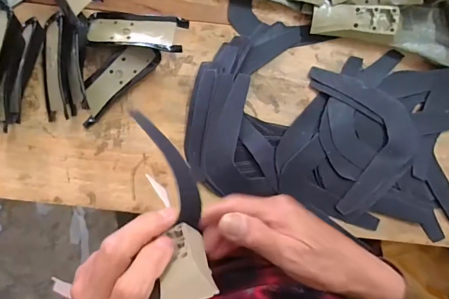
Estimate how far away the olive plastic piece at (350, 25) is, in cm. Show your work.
Endpoints: (311, 19), (400, 25)
Actual span ≈ 10.5 cm
Span in pixels = √((400 − 311)² + (25 − 19)²) = 89 px
Focal length ≈ 340 px
Depth = focal length × actual span / span in pixels = 340 × 10.5 / 89 = 40.1 cm
